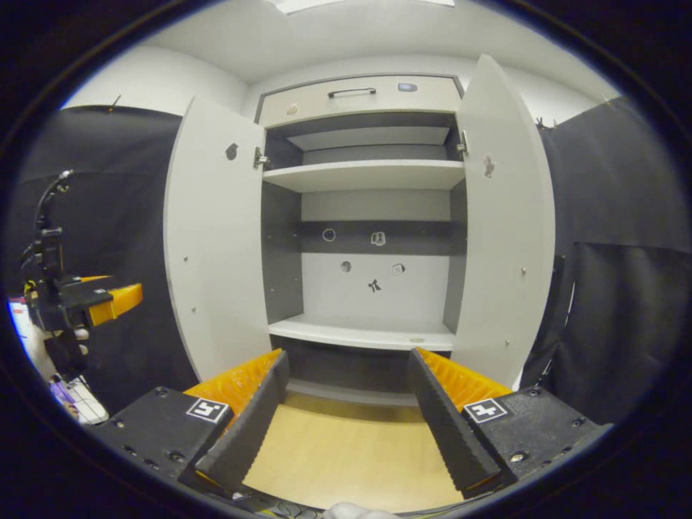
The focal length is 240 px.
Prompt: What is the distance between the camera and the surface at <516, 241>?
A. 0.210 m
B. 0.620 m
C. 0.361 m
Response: A

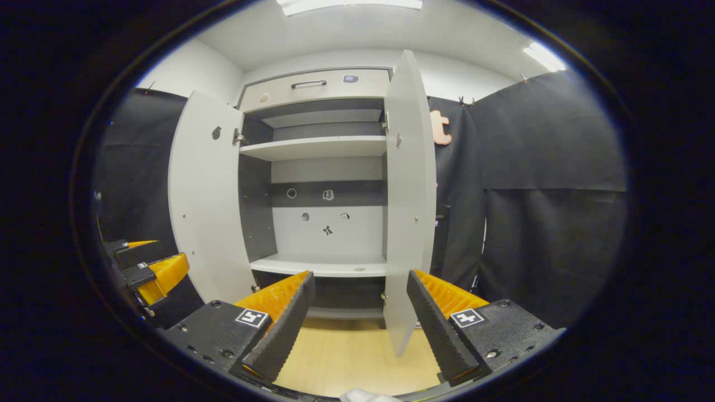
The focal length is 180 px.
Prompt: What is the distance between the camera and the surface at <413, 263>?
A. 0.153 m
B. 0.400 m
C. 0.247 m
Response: C

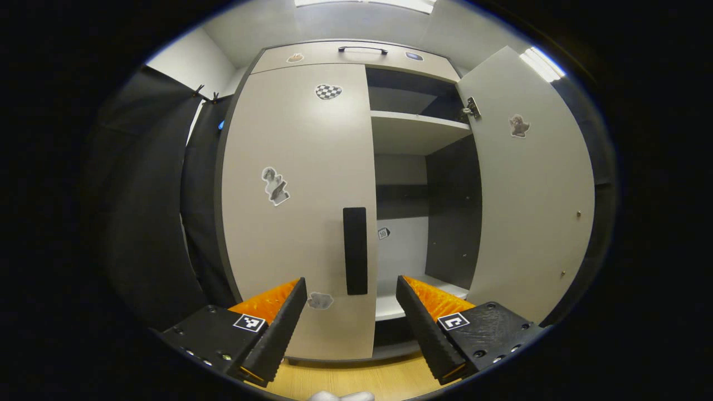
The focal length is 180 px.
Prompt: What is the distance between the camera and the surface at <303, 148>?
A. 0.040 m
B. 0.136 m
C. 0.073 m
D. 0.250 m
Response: D

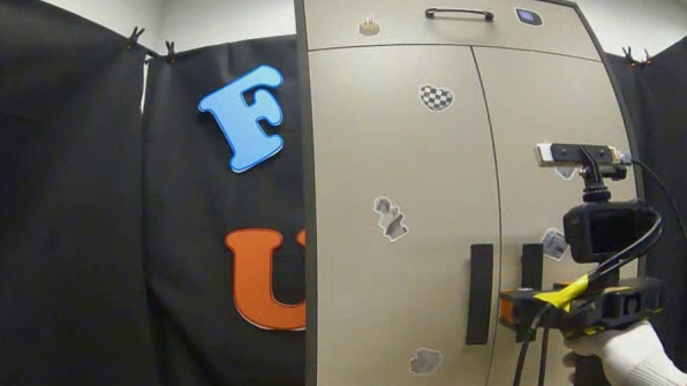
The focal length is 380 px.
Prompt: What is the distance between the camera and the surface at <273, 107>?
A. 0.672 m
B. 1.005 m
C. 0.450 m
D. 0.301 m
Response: B

